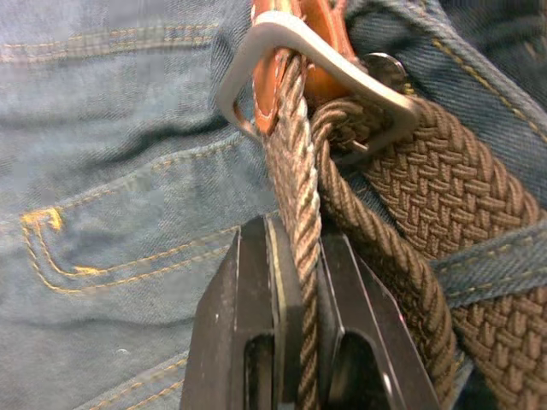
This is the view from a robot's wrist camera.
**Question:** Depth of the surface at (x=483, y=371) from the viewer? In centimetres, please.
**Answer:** Maybe 7.3 cm.

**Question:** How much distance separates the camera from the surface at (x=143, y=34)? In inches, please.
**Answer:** 6.1 in, roughly.

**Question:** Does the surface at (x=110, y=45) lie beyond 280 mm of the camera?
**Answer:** No

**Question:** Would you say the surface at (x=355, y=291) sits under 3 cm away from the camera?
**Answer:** No

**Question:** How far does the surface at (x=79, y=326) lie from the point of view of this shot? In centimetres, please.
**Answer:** 13.7 cm or so.

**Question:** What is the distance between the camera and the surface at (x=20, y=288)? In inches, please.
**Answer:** That's 5.7 in.

